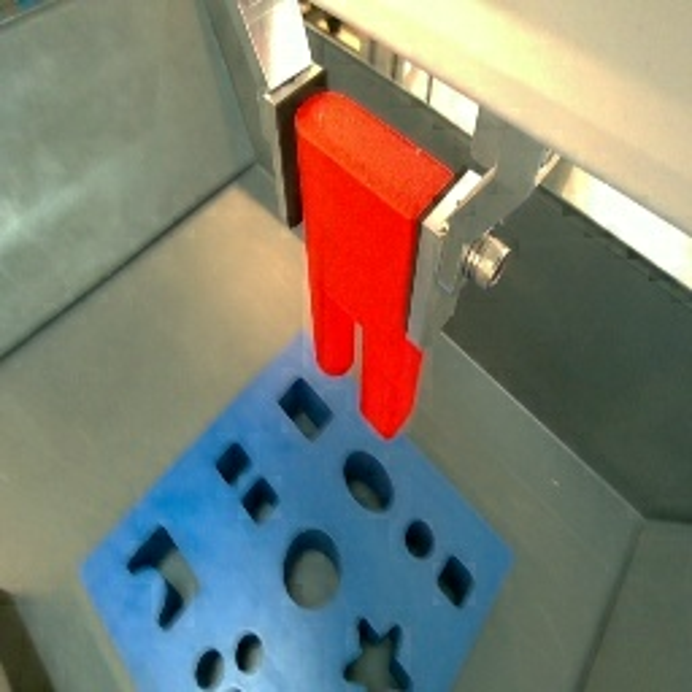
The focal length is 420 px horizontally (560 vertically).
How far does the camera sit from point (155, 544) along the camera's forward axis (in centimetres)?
32.4

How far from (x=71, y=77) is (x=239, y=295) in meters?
0.241

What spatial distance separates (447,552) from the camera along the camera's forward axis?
31.5cm

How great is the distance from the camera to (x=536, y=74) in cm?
6.8

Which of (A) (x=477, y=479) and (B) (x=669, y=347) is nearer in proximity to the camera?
(B) (x=669, y=347)

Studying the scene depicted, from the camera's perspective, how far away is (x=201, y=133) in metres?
0.530

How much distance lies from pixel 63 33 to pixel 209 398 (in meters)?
0.317

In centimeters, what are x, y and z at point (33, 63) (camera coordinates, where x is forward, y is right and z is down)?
(41.6, -30.2, -21.1)

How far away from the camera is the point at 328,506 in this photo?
1.068 feet

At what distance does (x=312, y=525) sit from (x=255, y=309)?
21.5 cm

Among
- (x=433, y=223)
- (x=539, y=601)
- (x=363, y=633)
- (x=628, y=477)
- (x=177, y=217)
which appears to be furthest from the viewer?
(x=177, y=217)

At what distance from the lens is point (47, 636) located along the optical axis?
322 millimetres

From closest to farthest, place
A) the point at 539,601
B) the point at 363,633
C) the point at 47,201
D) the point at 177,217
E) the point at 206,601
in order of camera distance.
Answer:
the point at 206,601 → the point at 363,633 → the point at 539,601 → the point at 47,201 → the point at 177,217

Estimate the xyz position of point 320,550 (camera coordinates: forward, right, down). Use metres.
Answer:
(0.348, -0.015, 0.127)

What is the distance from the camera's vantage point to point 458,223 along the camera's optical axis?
10.2 centimetres

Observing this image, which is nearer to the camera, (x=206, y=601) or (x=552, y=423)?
(x=206, y=601)

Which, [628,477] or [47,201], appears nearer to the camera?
[628,477]

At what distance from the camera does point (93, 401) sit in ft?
1.354

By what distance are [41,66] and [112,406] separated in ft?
0.876

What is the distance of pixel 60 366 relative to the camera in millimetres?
429

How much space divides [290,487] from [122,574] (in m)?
0.127

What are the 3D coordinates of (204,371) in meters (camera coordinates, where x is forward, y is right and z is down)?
(0.433, -0.138, 0.020)

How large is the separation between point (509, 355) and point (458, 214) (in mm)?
344
